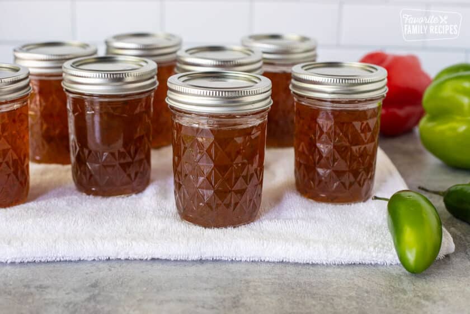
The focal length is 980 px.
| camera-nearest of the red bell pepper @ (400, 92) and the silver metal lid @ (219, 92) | the silver metal lid |
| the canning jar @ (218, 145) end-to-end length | 4 inches |
